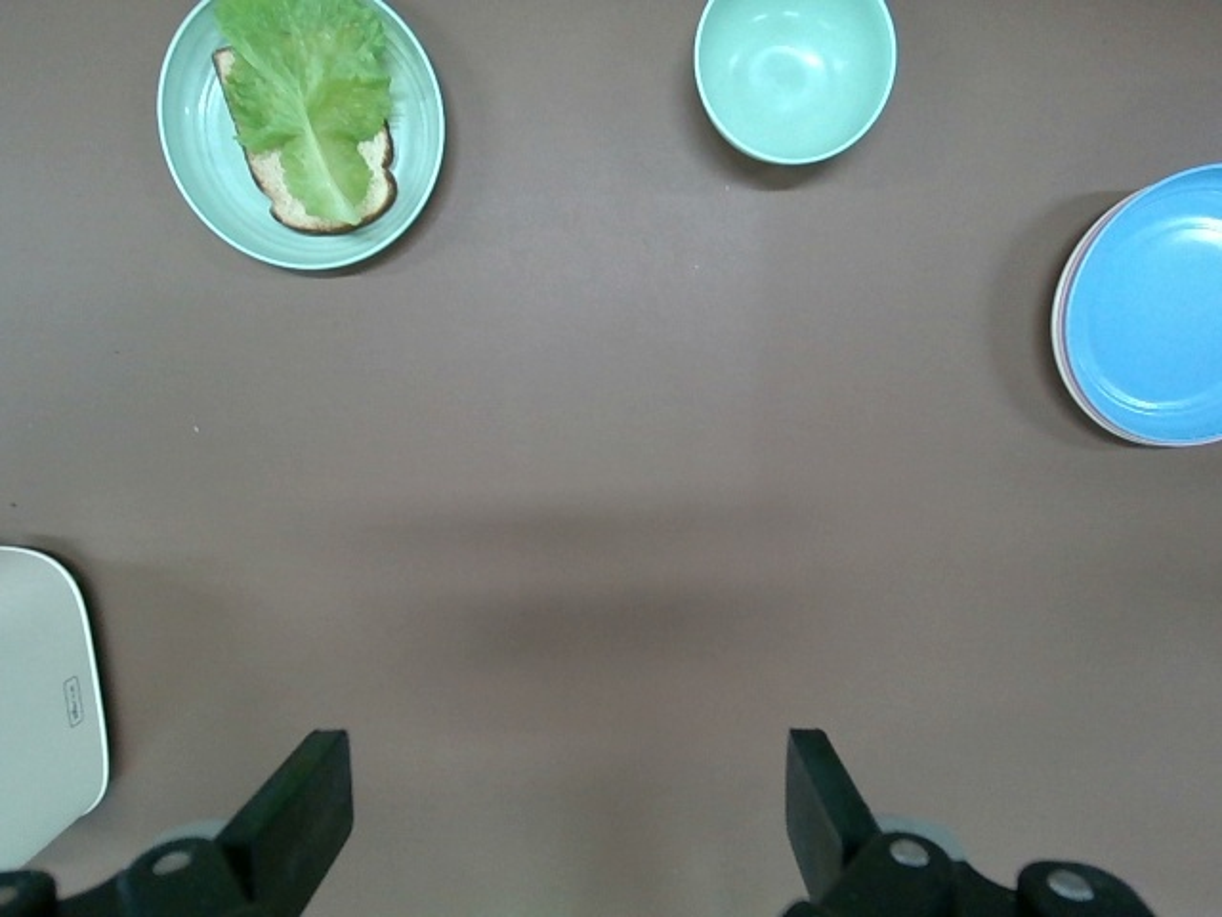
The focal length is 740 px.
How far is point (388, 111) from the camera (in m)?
0.53
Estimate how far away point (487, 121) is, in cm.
54.0
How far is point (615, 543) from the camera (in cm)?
58.7
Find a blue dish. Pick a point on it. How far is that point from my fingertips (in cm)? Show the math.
Where the fingertips would meet: at (570, 746), depth ≈ 16.4 cm
Blue dish: at (1158, 323), depth ≈ 55.0 cm
Forward = object depth − fingertip depth = 55.0 − 16.4 = 38.6 cm
Right of the fingertips ≈ 41.6 cm
Down from the fingertips ≈ -17.0 cm
Distance = √(forward² + right² + down²) = √(38.6² + 41.6² + (-17.0)²) = 59.2 cm
